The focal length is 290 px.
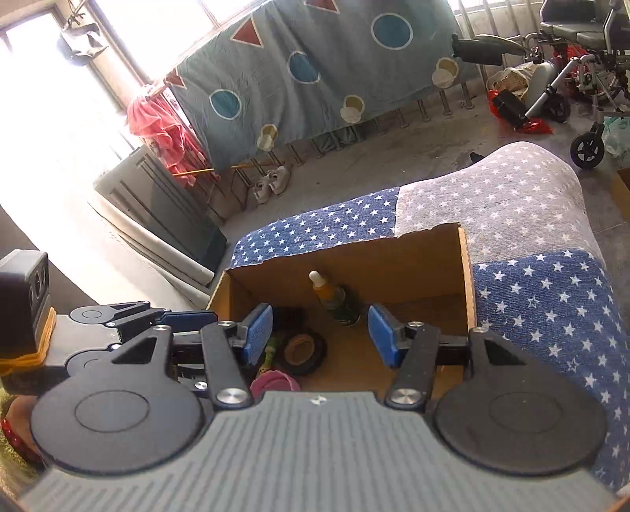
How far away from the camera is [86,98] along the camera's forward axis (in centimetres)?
152.8

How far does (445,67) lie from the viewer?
137.3cm

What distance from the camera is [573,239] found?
287 millimetres

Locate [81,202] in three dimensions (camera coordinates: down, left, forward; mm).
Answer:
(-171, 993, 934)

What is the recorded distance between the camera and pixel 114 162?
1704 mm

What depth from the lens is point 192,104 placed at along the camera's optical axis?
175.6 cm

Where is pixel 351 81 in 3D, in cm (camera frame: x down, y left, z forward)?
(-95.1, -18.6, 155.5)

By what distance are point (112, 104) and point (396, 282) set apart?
257.8cm

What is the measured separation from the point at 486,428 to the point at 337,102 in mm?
1855

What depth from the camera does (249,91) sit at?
1.67m

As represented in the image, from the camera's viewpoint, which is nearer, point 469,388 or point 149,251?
point 469,388

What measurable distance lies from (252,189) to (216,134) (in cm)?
50.4

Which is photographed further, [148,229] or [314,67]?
[314,67]

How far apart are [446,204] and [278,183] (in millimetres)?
1589

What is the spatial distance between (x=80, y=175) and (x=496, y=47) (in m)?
1.87

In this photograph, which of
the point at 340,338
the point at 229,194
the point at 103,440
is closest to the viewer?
the point at 103,440

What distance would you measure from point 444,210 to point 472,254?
10.1 cm

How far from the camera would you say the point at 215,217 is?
2067mm

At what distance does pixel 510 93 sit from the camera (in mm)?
891

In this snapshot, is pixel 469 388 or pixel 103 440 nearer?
pixel 103 440

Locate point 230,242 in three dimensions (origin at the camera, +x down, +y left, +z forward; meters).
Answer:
(-0.010, 0.564, 1.832)

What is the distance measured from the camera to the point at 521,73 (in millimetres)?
1084

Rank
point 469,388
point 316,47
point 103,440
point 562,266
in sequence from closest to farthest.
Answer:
point 103,440, point 469,388, point 562,266, point 316,47
